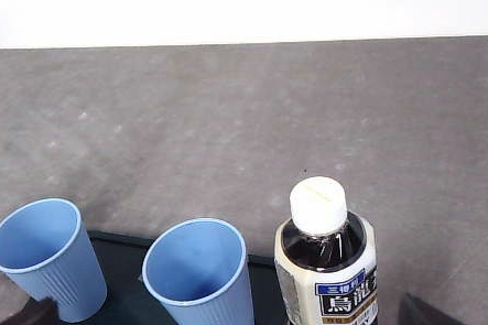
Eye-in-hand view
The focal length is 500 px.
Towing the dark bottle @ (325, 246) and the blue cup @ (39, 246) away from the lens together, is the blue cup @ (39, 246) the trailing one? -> no
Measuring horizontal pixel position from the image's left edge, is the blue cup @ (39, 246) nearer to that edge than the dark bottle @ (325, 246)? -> yes
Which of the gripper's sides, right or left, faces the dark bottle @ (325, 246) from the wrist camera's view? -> right
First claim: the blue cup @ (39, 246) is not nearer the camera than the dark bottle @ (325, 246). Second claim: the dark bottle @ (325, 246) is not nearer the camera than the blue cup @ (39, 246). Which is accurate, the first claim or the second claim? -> the first claim
